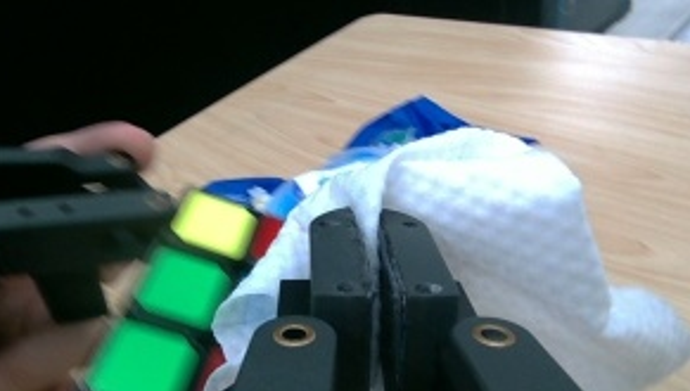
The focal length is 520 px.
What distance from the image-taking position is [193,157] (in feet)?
1.516

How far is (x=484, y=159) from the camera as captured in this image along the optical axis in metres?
0.101

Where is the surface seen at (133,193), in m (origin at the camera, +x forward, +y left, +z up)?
(0.143, 0.060, 0.001)

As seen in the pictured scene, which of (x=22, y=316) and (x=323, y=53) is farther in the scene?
(x=323, y=53)

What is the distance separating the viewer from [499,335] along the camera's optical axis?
0.226ft

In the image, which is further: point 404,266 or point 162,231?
point 162,231

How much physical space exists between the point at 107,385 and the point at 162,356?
0.014 metres

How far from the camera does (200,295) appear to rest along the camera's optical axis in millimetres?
138

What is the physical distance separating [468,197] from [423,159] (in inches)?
0.50

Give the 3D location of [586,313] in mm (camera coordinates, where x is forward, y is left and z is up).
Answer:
(97, -45, -22)

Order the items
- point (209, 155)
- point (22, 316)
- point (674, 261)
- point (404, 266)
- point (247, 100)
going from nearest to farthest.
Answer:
point (404, 266) → point (22, 316) → point (674, 261) → point (209, 155) → point (247, 100)

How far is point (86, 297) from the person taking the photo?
159mm

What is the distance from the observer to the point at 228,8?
103.6cm

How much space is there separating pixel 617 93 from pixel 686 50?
0.274 ft

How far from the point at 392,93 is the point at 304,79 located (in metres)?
0.113

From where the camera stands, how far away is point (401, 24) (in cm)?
60.9

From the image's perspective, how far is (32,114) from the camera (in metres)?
0.808

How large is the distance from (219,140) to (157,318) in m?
0.365

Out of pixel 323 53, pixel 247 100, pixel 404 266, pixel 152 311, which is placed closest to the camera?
pixel 404 266

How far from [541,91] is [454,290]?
0.393m

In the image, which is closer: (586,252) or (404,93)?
(586,252)

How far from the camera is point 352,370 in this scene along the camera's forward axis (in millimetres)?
75

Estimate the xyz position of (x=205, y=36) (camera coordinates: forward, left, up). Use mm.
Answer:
(1012, 275, 310)
